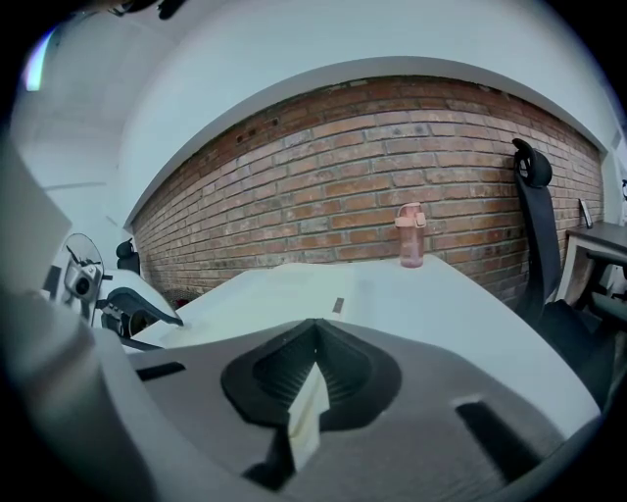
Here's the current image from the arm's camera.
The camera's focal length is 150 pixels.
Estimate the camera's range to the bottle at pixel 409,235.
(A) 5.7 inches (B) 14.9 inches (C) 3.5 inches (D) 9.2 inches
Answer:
B
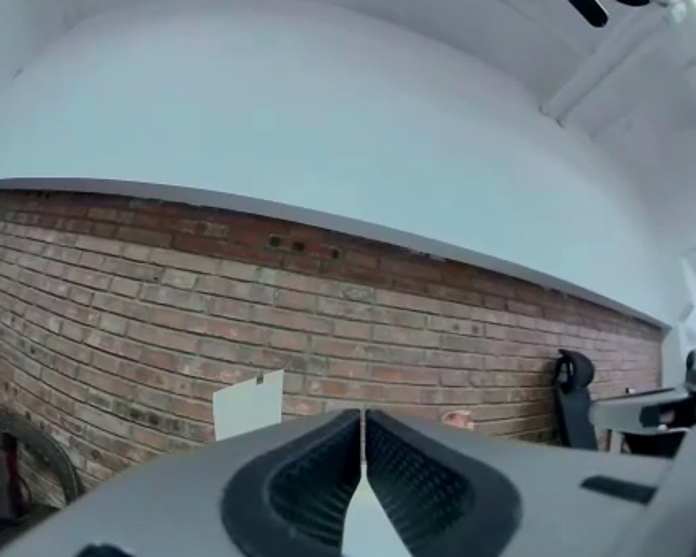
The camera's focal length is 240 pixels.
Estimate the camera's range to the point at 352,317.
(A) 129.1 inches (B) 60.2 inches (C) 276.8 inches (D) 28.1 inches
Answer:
D
